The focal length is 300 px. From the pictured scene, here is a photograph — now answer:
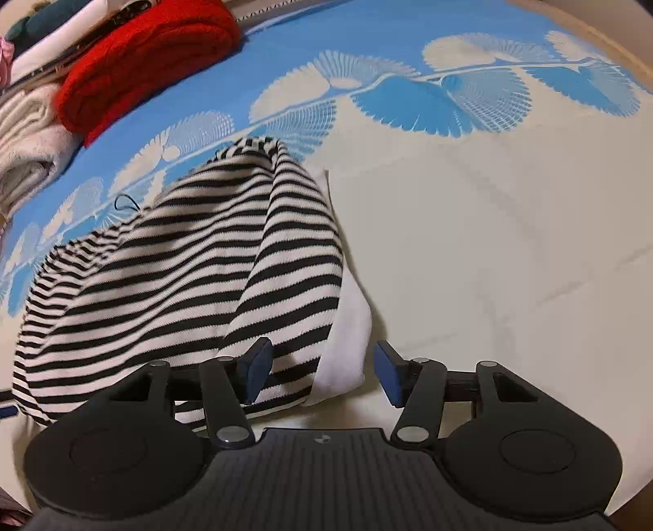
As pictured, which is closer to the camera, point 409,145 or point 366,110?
point 409,145

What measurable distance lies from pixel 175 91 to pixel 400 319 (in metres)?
0.776

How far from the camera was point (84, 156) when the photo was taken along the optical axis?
633 mm

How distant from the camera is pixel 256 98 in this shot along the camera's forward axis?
439mm

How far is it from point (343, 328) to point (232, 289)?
0.319 feet

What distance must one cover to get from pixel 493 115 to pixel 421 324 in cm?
26.9

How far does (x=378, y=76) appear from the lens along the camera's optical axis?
0.377m

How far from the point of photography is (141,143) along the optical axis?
1.667 feet

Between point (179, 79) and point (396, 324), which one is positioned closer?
point (396, 324)

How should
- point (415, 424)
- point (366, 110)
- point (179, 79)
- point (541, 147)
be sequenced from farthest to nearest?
1. point (179, 79)
2. point (366, 110)
3. point (541, 147)
4. point (415, 424)

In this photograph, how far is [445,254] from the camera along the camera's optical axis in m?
0.224

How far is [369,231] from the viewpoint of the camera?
0.253m

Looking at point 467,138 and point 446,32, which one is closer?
point 467,138

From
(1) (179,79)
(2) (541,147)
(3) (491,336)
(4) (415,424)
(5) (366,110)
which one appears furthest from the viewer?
(1) (179,79)

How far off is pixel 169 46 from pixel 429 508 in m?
0.885

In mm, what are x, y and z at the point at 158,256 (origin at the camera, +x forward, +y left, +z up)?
(232, 141, 15)

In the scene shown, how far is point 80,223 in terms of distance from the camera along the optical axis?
44.0cm

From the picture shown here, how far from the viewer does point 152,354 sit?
0.172 meters

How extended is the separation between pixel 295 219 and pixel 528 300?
6.98 inches

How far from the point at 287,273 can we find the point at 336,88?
346mm

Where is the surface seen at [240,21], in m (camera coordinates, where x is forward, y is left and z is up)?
(0.835, 0.322, 0.968)

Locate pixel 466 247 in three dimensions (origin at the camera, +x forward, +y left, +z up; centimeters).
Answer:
(22.1, -11.2, 2.2)

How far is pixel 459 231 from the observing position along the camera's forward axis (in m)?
0.229
